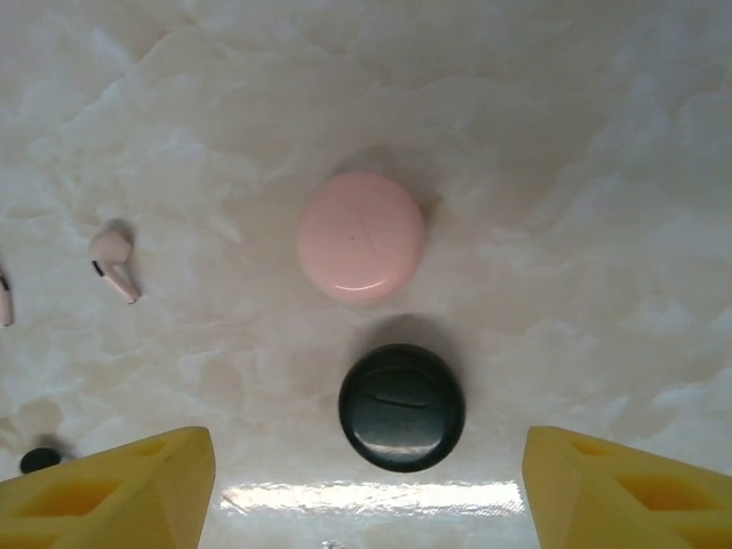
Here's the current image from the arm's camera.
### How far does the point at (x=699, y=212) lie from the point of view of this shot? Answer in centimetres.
About 16.0 centimetres.

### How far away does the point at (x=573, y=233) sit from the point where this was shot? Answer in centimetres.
Somewhere near 16.8 centimetres.

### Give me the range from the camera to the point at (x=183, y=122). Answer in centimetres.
19.3 centimetres from the camera.

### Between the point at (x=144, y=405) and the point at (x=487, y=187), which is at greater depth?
My answer is the point at (x=144, y=405).

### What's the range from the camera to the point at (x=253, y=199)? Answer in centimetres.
It's about 19.0 centimetres away.

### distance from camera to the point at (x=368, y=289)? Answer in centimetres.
Its depth is about 16.6 centimetres.

